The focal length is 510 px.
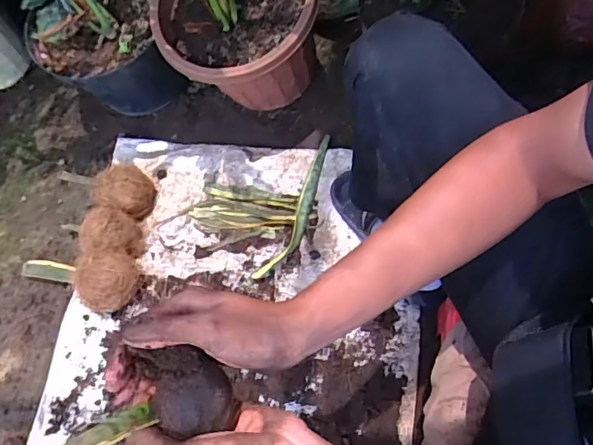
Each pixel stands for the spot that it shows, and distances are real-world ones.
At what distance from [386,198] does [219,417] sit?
270 mm

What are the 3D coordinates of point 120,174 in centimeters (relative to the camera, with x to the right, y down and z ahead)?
(-32.1, -8.8, 95.5)

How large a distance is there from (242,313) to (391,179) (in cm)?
22.1

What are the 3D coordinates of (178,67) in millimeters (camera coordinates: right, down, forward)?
(-199, -264, 877)

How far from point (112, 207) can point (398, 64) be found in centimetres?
65.1

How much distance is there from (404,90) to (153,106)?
2.472 feet

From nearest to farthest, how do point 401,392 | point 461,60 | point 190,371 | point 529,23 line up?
1. point 190,371
2. point 461,60
3. point 401,392
4. point 529,23

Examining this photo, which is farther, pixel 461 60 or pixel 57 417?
pixel 57 417

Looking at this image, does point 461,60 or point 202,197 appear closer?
point 461,60

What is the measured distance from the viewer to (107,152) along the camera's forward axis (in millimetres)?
1088

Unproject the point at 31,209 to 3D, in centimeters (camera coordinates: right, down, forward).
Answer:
(-52.6, -2.6, 105.0)

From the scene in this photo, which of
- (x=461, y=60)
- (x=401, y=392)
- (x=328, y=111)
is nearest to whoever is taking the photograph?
(x=461, y=60)

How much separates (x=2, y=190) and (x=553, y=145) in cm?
108.6

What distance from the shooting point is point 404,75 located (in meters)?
0.435

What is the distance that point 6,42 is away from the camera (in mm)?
1110

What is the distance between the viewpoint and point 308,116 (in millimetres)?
1013

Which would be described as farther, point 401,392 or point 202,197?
point 202,197

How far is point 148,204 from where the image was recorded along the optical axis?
98.4cm

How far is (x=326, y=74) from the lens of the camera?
3.375 ft

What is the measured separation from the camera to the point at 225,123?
1.068 metres

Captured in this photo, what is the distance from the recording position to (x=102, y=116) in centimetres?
111.9

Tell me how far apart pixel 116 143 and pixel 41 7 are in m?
0.275

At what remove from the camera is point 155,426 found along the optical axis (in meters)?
0.352
